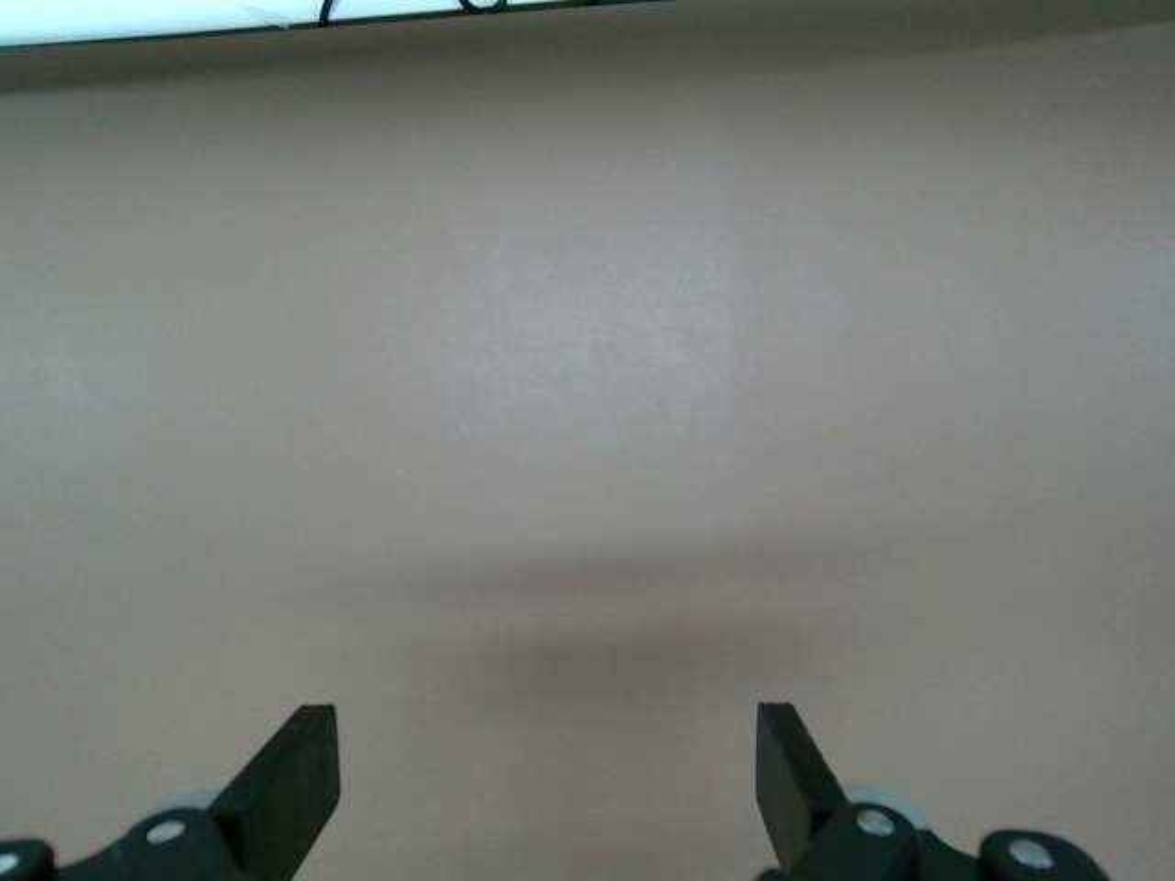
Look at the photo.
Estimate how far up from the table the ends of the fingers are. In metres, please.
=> The tips are 0.402 meters up.
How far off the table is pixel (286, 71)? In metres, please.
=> Its height is 0.000 meters.
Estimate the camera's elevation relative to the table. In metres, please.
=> The camera is at 0.562 meters.
